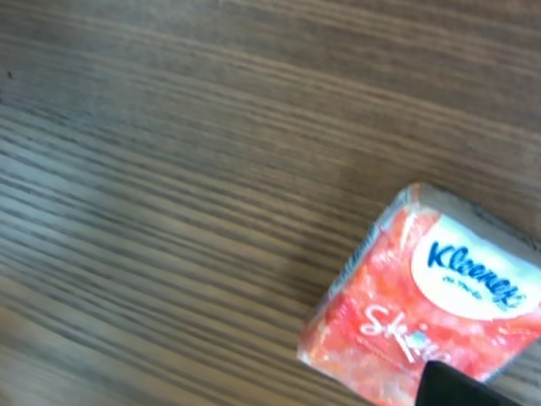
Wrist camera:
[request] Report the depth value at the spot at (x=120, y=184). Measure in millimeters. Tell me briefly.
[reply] It's 179 mm away.
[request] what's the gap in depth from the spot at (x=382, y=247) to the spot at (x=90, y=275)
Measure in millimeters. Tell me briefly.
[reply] 58 mm farther.
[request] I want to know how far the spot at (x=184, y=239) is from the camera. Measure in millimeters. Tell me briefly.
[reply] Around 184 mm.
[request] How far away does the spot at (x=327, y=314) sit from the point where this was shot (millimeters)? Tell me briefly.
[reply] Roughly 158 mm from the viewpoint.
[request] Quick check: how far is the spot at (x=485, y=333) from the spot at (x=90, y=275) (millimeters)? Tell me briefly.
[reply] They're about 161 mm apart.
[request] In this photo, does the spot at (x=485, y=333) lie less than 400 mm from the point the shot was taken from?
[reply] yes
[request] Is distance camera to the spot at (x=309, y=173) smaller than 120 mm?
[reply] no
